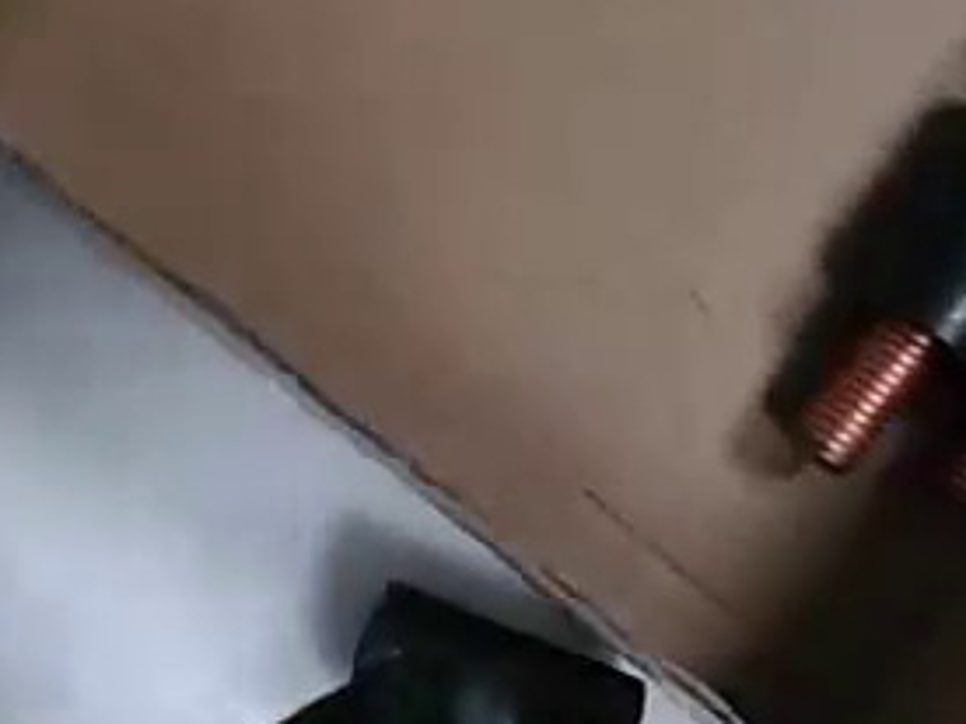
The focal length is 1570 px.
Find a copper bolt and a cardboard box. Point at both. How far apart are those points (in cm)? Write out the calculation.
Copper bolt: pixel (890, 365), depth ≈ 19.0 cm
Cardboard box: pixel (477, 5), depth ≈ 19.6 cm
Offset in the image plane ≈ 6.8 cm
Depth offset = 19.6 - 19.0 = 0.6 cm
Distance = √(offset in the image plane² + depth offset²) = √(6.8² + 0.6²) = 6.8 cm
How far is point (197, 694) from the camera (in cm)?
19.6
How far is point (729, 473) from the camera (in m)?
0.199
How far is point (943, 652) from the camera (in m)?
0.192
